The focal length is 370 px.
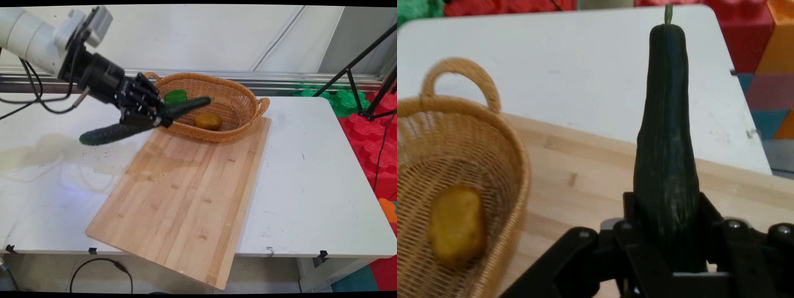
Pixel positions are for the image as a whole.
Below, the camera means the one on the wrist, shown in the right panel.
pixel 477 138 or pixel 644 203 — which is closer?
pixel 644 203

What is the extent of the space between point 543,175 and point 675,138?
0.34m

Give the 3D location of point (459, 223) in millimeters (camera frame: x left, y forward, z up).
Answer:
(139, 386, -77)

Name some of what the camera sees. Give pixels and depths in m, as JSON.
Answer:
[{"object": "board", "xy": [582, 186], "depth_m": 0.478}, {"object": "cucumber", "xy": [667, 154], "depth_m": 0.167}, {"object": "yellow potato", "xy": [454, 227], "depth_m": 0.384}]

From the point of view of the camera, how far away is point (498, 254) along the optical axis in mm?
347

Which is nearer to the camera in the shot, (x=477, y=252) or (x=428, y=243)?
(x=477, y=252)

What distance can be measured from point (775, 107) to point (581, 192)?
92.9 cm

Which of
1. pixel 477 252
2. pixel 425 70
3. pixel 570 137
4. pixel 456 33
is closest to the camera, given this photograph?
pixel 477 252

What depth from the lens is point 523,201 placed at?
38.0 centimetres

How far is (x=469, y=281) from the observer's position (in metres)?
0.40

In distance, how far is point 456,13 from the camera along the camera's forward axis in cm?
83.3

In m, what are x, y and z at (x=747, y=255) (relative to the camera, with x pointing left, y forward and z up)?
(-0.045, 0.112, -0.031)

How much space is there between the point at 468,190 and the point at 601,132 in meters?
0.21

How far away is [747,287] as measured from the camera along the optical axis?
0.10m

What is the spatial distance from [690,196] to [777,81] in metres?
1.06

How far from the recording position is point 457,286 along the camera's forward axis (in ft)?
1.31

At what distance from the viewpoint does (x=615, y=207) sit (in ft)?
1.50

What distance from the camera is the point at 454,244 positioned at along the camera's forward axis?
1.236 ft
